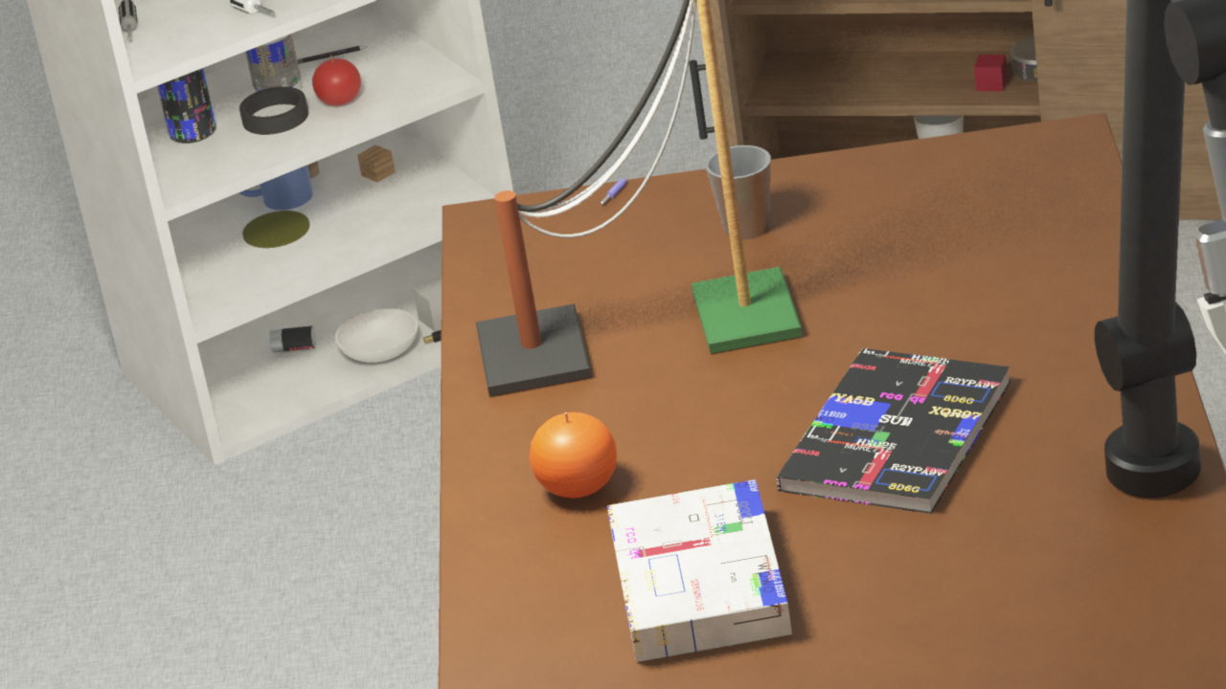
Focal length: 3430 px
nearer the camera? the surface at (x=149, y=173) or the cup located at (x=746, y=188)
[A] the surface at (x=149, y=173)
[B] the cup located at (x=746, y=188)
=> [B]
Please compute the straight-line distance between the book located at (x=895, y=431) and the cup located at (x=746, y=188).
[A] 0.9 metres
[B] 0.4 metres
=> [B]
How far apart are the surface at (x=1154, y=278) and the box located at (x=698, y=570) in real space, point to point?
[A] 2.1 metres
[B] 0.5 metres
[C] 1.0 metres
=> [B]
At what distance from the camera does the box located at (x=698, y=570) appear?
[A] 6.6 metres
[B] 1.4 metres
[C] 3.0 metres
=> [C]
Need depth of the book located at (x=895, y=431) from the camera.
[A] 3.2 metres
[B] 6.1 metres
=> [A]
